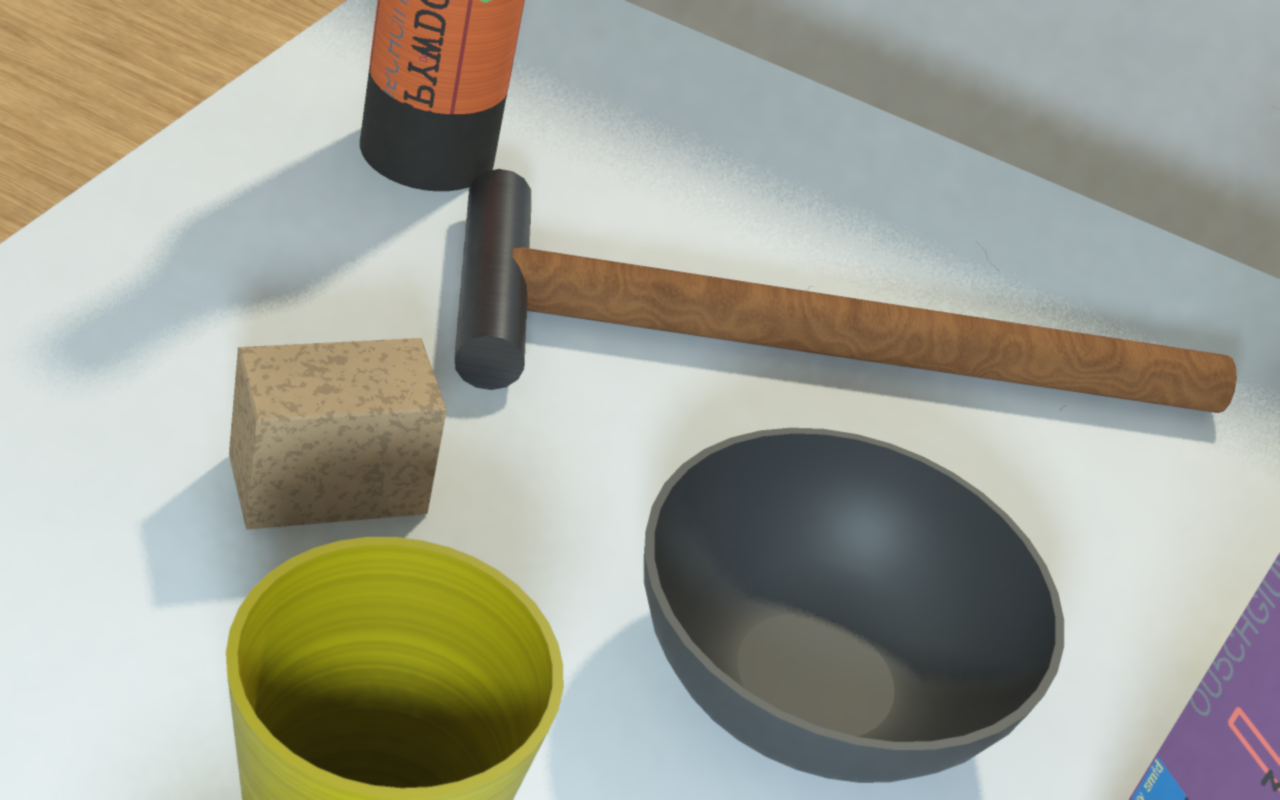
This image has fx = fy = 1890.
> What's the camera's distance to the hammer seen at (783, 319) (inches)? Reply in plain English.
The depth is 30.1 in.
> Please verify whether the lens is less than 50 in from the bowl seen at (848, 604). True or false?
true
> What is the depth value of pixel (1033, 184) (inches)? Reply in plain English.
The camera is 36.2 in from pixel (1033, 184).
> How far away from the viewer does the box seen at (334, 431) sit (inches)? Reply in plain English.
24.7 in, roughly.
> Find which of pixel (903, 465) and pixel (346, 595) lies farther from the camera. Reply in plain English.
That would be pixel (903, 465).
